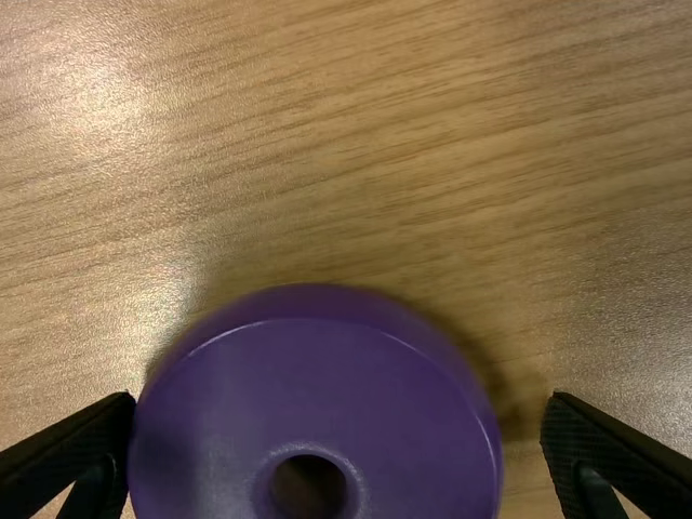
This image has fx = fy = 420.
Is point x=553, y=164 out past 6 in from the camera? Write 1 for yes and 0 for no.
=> 0
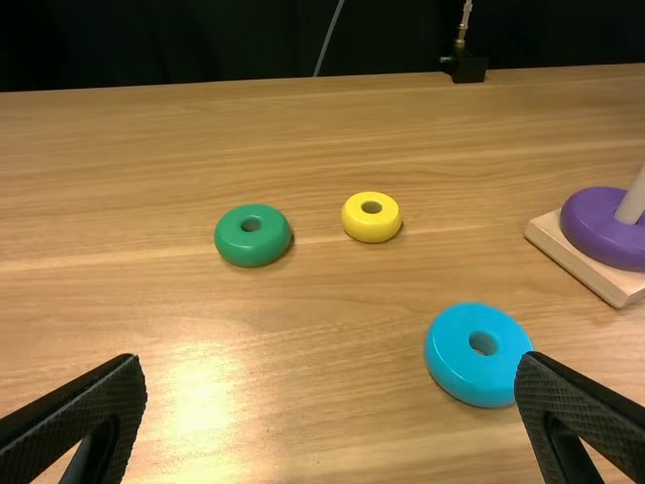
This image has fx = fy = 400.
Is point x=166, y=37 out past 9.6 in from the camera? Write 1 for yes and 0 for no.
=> 1
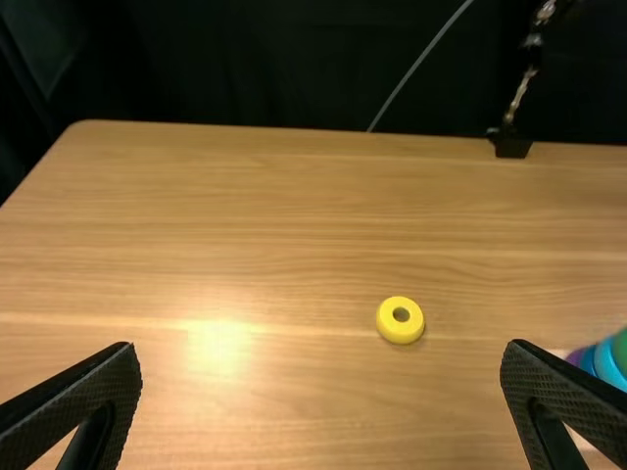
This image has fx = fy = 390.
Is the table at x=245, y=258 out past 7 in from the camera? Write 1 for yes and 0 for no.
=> 1
